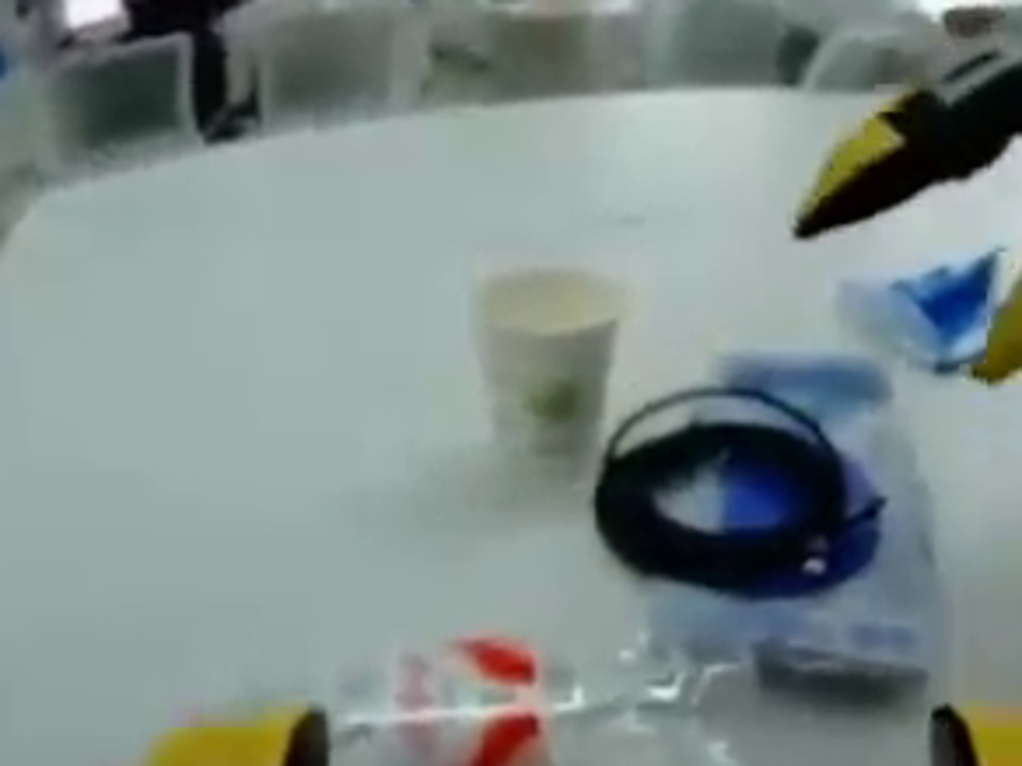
In real life, the paper cup at 547,351 is about 8.8 centimeters long.
From the paper cup at 547,351 to the small blue packet at 939,306 it is 31.9 centimeters.
For the paper cup at 547,351, the width is 6.0 centimeters.
Seen from the camera, the paper cup at 547,351 lies at a depth of 32.0 centimeters.
